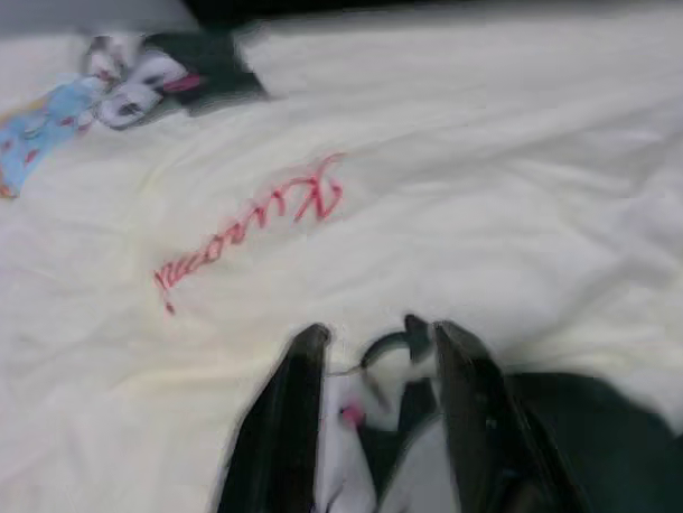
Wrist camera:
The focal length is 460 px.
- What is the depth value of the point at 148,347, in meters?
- Somewhere near 0.273m.
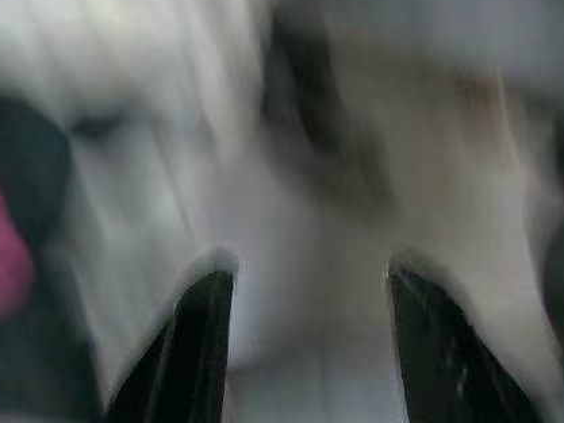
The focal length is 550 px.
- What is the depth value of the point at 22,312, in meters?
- Somewhere near 0.206m.
